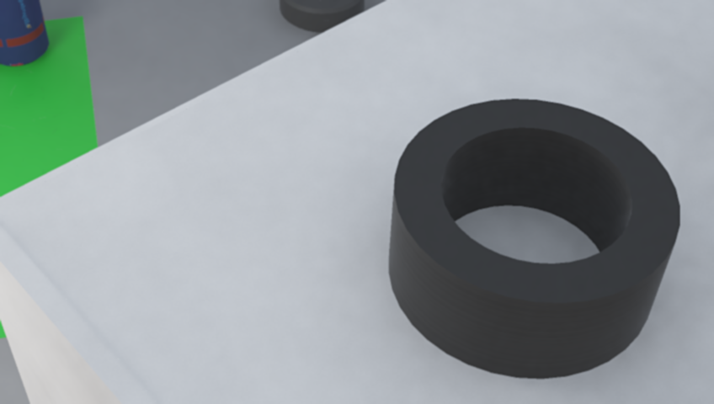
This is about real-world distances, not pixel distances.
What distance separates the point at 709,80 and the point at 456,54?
0.132m

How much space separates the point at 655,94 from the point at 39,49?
0.879 metres

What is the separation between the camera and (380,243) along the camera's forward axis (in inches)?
18.27

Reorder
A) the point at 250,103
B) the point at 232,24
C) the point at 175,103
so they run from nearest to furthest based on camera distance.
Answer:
the point at 250,103 → the point at 175,103 → the point at 232,24

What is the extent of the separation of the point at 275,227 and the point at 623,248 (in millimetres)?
154

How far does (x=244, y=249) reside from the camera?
46.0 cm

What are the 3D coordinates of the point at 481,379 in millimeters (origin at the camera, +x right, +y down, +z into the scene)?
(49, 70, 416)

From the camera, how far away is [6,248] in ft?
1.496

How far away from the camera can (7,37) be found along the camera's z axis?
3.935 feet

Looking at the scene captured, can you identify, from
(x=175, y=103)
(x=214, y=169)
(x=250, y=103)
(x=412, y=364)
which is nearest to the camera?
(x=412, y=364)

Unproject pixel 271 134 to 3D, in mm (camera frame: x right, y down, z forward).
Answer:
(-41, -33, 512)

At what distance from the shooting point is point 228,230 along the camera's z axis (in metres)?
0.467

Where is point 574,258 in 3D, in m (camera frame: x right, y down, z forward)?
(0.095, 0.025, 0.461)

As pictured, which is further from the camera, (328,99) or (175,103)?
(175,103)

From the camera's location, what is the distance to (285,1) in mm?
1288

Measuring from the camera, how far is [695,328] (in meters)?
0.436

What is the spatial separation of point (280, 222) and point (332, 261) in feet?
0.106

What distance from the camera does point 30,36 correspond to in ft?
3.981

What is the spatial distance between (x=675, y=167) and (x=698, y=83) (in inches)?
2.69

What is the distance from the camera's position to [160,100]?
120.2 cm

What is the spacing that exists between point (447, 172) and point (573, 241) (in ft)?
0.237

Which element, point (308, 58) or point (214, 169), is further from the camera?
point (308, 58)

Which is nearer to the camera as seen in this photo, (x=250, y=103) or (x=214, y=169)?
(x=214, y=169)
